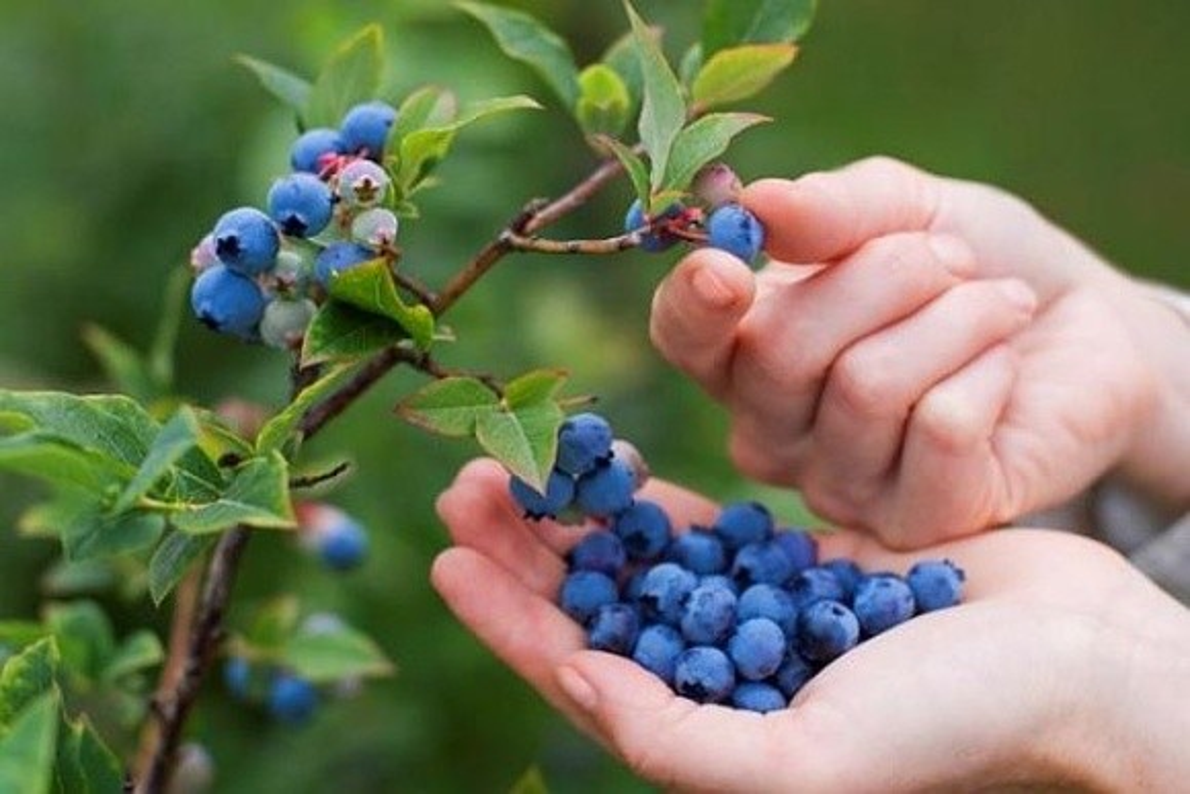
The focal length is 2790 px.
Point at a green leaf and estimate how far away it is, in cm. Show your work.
Pixel: (444, 136)
Edge pixels: (394, 177), (528, 97)
Span in the image = √((528 − 394)² + (177 − 97)²) = 156 px
Actual span ≈ 3.3 cm
Depth = focal length × actual span / span in the image = 2790 × 3.3 / 156 = 59.0 cm
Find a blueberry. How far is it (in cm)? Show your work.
Pixel: (228, 302)
Edge pixels: (197, 278), (257, 325)
Span in the image = √((257 − 197)² + (325 − 278)²) = 76 px
Actual span ≈ 1.6 cm
Depth = focal length × actual span / span in the image = 2790 × 1.6 / 76 = 58.7 cm
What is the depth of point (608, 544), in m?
0.66
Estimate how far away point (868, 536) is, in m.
0.72
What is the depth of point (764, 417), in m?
0.71
